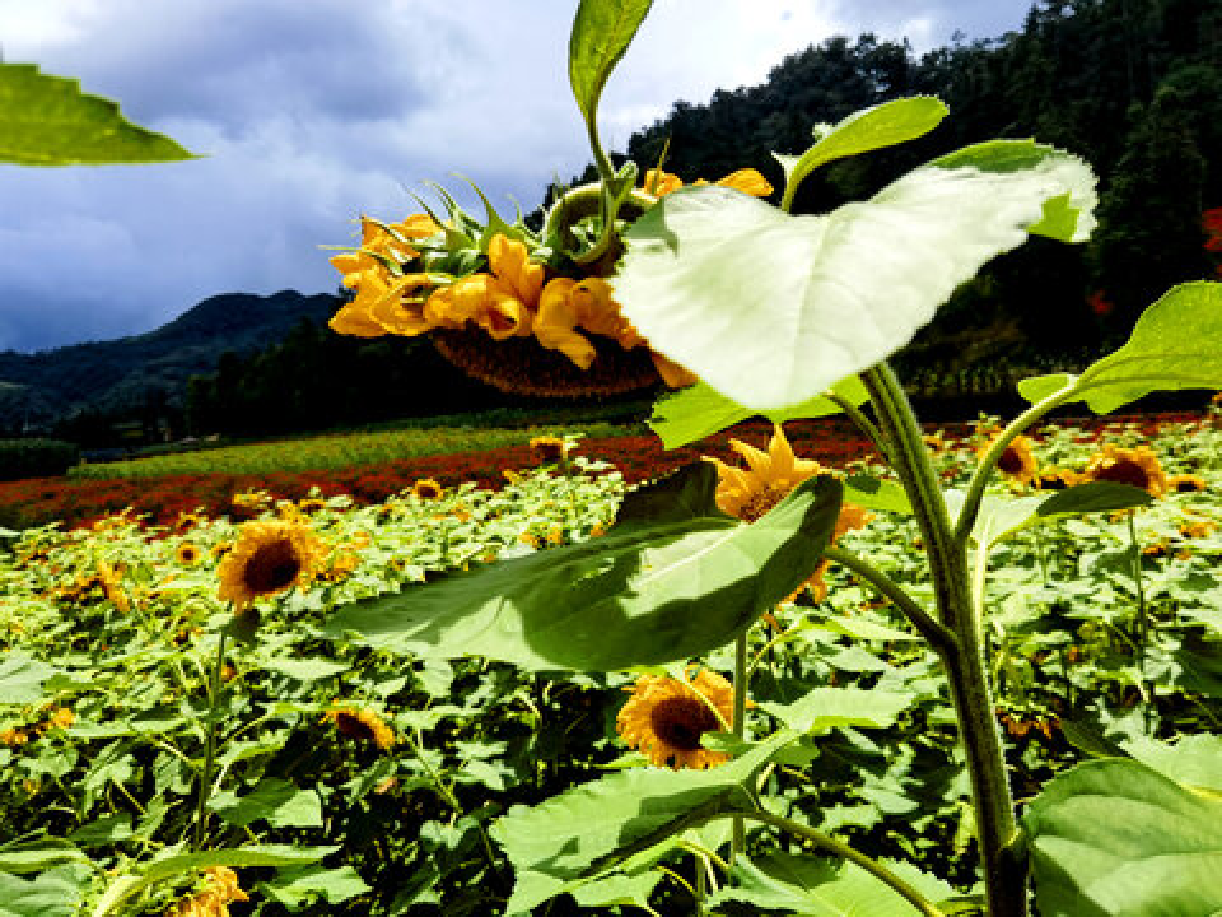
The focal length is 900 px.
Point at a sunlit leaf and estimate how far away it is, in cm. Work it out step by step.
Location: (614, 587)
Endpoints: (329, 632), (828, 536)
Span in the image = sqrt((828 - 329)**2 + (632 - 536)**2) = 508 px
Actual span ~ 21.2 cm
Distance from the camera = focal length * actual span / span in the image = 900 * 21.2 / 508 = 37.6 cm
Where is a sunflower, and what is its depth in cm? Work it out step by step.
Location: (675, 719)
Endpoints: (617, 729), (731, 706)
Span in the image = sqrt((731 - 617)**2 + (729 - 706)**2) = 116 px
Actual span ~ 11.9 cm
Distance from the camera = focal length * actual span / span in the image = 900 * 11.9 / 116 = 92.3 cm
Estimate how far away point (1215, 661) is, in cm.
100.9
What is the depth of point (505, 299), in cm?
45.9
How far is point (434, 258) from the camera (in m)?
0.496
